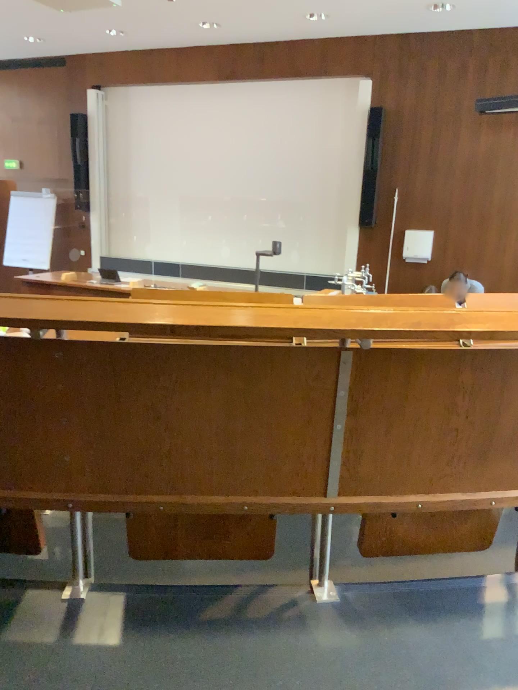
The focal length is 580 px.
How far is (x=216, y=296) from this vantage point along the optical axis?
127cm

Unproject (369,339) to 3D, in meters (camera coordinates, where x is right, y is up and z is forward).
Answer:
(0.24, 0.00, 1.22)

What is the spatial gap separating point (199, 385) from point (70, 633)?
65cm

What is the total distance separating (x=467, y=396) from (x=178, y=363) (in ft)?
2.34

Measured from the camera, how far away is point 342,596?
1515 millimetres

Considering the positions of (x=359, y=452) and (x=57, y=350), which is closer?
(x=57, y=350)

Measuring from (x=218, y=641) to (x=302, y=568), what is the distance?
0.66 metres

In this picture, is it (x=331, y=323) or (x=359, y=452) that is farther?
(x=359, y=452)

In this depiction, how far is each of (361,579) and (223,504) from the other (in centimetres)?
55

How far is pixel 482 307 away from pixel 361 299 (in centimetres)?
28

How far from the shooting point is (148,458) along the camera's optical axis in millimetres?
1410

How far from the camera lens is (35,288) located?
1.25 m

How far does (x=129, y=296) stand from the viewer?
3.94 feet

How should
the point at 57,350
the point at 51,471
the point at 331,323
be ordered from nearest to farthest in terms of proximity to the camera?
the point at 331,323 → the point at 57,350 → the point at 51,471

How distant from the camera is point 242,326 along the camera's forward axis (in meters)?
1.18

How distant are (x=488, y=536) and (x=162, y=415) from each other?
1110mm

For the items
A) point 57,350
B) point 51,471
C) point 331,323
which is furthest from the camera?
point 51,471

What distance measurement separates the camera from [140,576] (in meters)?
1.75

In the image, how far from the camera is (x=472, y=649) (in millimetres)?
1357

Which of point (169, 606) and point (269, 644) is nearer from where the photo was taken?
point (269, 644)

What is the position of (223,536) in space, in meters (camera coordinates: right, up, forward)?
(-0.09, -0.56, 1.61)

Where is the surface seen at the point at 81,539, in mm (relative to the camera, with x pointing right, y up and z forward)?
(-506, -577, 1650)

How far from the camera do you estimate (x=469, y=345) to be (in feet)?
4.06
